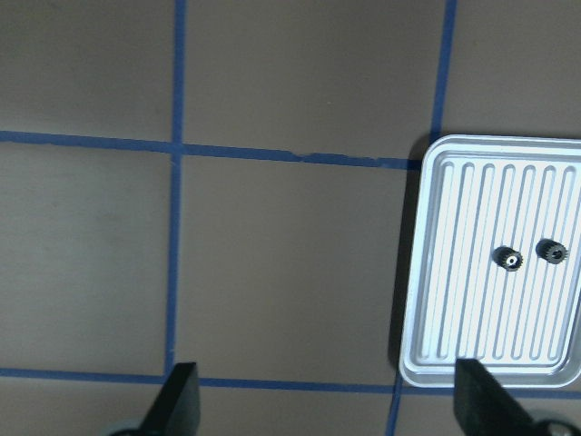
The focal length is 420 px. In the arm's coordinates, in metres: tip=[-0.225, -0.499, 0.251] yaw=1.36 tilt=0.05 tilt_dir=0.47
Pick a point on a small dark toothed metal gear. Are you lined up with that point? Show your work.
Small dark toothed metal gear: at (549, 250)
Where the gripper would land: (296, 237)
Gap right in the image ≈ 0.247 m
Gap up in the image ≈ -0.018 m
Image right, in the arm's axes = (cos(yaw), sin(yaw)) = (cos(1.36), sin(1.36)) = (0.209, 0.978)
Image up, in the arm's axes = (-sin(yaw), cos(yaw)) = (-0.978, 0.209)
Move = gap right × image right + gap up × image up = 0.247 × (0.209, 0.978) + (-0.018) × (-0.978, 0.209) = (0.069, 0.238) m
New position = tip + move = (-0.225, -0.499) + (0.069, 0.238) = (-0.156, -0.261) m
Distance to move = √(0.069² + 0.238²) = 0.248 m
Lined up (within 0.02 m)? 0.248 ≥ 0.02, so no
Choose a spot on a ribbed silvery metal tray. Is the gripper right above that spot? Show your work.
Ribbed silvery metal tray: at (495, 191)
Where the gripper would land: (296, 237)
Gap right in the image ≈ 0.194 m
Gap up in the image ≈ 0.040 m
Image right, in the arm's axes = (cos(yaw), sin(yaw)) = (cos(1.36), sin(1.36)) = (0.209, 0.978)
Image up, in the arm's axes = (-sin(yaw), cos(yaw)) = (-0.978, 0.209)
Move = gap right × image right + gap up × image up = 0.194 × (0.209, 0.978) + 0.040 × (-0.978, 0.209) = (0.001, 0.198) m
New position = tip + move = (-0.225, -0.499) + (0.001, 0.198) = (-0.224, -0.301) m
Distance to move = √(0.001² + 0.198²) = 0.198 m
Lined up (within 0.02 m)? 0.198 ≥ 0.02, so no
